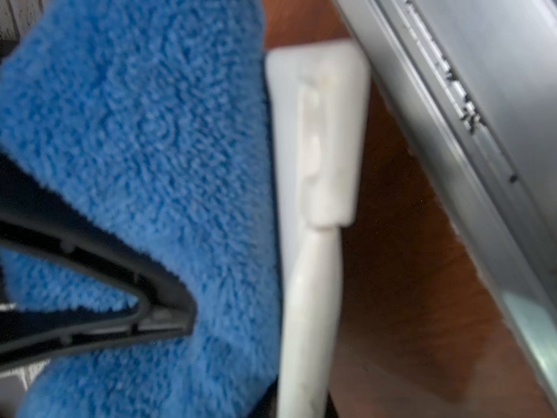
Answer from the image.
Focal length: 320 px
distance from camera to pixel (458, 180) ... 83 mm
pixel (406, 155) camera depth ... 95 mm
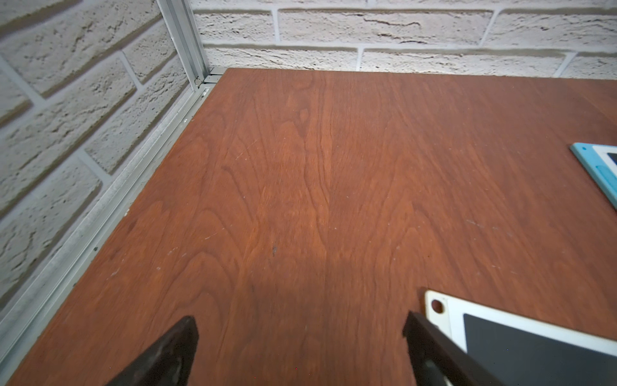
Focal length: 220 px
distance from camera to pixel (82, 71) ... 220 mm
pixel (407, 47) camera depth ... 352 mm
